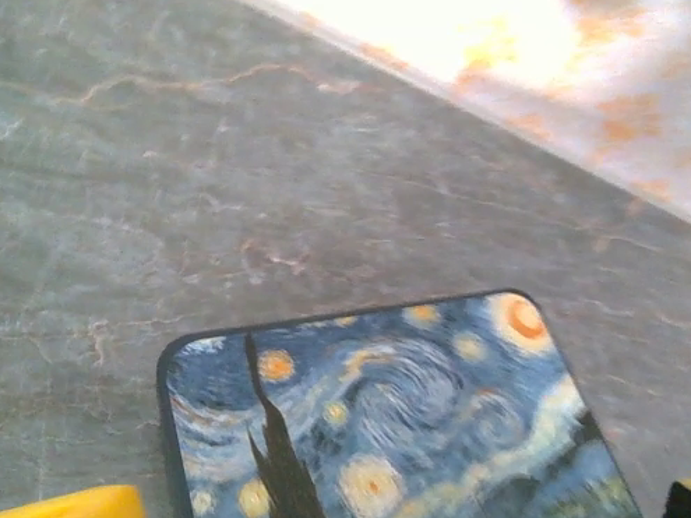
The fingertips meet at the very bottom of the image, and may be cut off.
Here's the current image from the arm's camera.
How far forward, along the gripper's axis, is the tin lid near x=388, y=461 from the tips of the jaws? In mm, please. Roughly 86 millimeters.
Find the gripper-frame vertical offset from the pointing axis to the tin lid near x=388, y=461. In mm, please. Down 65 millimeters.
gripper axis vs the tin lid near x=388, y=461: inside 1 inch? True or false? False.
